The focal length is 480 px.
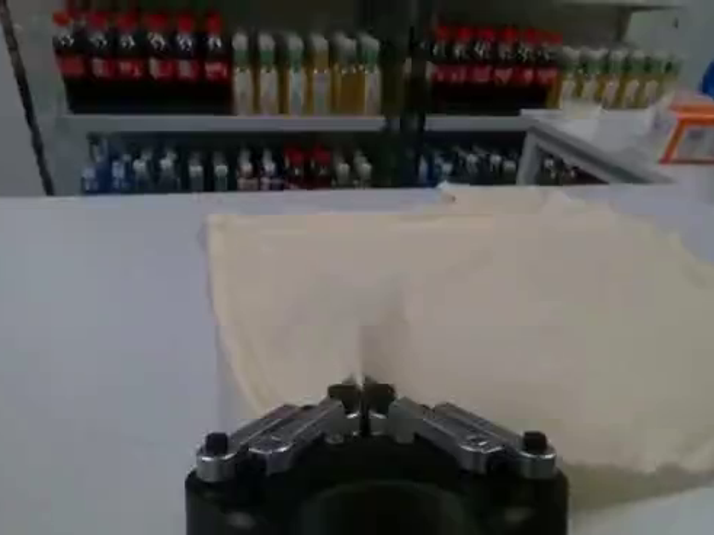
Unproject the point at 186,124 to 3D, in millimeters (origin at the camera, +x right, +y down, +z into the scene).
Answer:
(-464, -390, 1285)

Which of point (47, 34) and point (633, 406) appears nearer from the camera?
point (633, 406)

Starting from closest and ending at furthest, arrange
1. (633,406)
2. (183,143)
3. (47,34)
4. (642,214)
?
(633,406) < (642,214) < (47,34) < (183,143)

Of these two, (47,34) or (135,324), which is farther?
(47,34)

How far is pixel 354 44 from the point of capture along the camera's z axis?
1.345m

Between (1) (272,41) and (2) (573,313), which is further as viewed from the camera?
(1) (272,41)

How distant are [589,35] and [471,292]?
173.8 centimetres

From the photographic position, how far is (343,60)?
4.443 feet

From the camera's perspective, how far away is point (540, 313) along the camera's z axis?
459 millimetres

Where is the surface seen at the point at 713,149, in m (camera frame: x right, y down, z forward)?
(0.676, -0.225, 0.947)

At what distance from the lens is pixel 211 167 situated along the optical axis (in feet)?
4.668

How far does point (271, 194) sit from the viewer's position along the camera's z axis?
0.667 metres

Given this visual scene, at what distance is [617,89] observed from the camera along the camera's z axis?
155.8 centimetres

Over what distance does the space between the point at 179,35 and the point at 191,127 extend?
0.754ft

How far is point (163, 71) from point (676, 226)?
1.190 m

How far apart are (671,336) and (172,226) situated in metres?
0.528

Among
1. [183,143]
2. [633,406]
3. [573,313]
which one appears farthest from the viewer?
[183,143]

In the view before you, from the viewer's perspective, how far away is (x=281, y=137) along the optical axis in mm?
1556

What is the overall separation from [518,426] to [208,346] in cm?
23.9

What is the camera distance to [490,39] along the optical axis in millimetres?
1425

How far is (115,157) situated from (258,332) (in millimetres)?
1266

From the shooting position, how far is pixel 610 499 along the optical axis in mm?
292

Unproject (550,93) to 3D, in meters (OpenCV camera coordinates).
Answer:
(0.603, -0.544, 1.538)
